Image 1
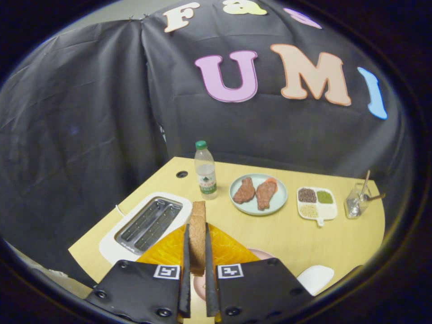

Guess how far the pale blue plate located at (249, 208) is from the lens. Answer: About 17.5 inches.
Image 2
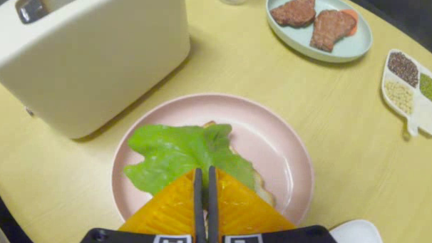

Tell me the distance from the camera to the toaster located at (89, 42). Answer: About 6.5 inches.
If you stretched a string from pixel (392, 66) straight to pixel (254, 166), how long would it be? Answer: About 12.0 inches.
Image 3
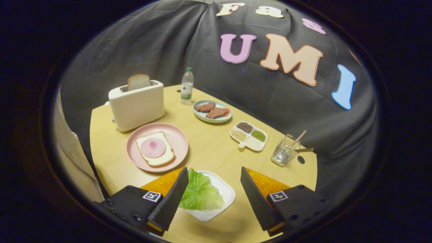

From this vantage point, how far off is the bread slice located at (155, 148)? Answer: About 11.2 inches.
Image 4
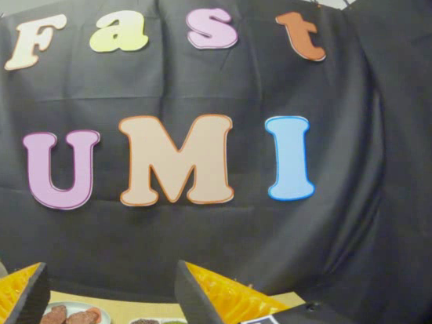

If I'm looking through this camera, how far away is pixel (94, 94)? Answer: About 31.2 inches.
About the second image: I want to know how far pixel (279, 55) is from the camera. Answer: About 13.0 inches.
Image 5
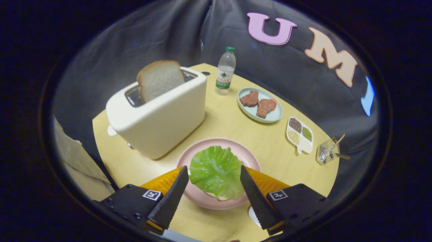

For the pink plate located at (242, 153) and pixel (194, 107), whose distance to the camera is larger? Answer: The pink plate located at (242, 153).
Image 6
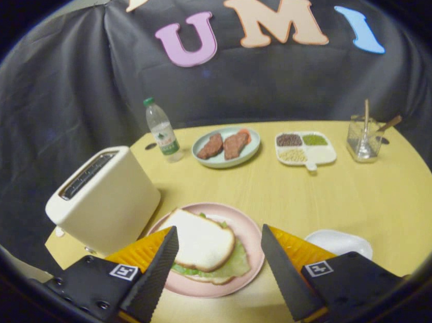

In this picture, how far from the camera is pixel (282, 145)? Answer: About 17.1 inches.
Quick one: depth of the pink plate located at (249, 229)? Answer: About 10.2 inches.
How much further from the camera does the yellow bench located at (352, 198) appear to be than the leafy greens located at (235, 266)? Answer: About 2.3 inches.
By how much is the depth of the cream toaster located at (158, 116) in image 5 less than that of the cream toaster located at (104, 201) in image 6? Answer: 2.6 inches.
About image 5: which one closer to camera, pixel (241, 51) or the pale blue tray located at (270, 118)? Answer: The pale blue tray located at (270, 118).
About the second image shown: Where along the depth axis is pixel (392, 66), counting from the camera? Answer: About 11.9 inches.
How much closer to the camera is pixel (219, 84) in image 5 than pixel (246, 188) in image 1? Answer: 4.3 inches.
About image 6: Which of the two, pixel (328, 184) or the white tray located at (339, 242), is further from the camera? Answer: Pixel (328, 184).
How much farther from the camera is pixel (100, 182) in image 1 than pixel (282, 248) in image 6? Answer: 20.4 inches.
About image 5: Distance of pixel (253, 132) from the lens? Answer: About 14.0 inches.
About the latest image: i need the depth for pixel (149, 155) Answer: About 23.9 inches.
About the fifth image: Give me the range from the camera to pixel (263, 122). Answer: About 14.5 inches.
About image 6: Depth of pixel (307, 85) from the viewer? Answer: About 20.6 inches.
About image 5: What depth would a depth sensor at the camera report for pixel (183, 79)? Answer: About 8.4 inches.
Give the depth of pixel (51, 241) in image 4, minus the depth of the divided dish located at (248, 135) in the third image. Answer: 9.5 inches.
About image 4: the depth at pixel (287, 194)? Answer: About 32.8 inches.
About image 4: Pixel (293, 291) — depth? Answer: About 30.4 inches.
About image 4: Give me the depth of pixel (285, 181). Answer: About 33.1 inches.
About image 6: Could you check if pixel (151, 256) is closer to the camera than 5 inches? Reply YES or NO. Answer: YES.
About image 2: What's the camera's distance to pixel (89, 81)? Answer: About 7.8 inches.
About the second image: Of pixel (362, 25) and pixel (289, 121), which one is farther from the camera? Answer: Pixel (362, 25).
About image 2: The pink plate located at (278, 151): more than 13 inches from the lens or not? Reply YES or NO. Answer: NO.
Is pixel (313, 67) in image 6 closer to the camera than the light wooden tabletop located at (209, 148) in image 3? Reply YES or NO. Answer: NO.
